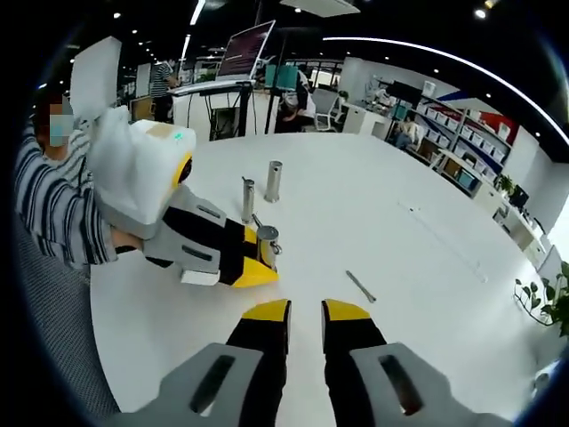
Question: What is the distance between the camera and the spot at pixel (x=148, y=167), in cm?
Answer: Roughly 7.9 centimeters.

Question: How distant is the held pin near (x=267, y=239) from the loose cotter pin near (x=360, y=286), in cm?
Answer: Roughly 12.9 centimeters.

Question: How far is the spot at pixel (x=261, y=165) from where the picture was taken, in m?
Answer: Roughly 0.396 meters.

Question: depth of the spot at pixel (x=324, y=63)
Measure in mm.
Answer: Roughly 4510 millimeters.

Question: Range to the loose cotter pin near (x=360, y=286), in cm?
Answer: Roughly 20.5 centimeters.

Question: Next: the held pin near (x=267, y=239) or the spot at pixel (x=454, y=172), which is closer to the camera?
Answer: The held pin near (x=267, y=239).

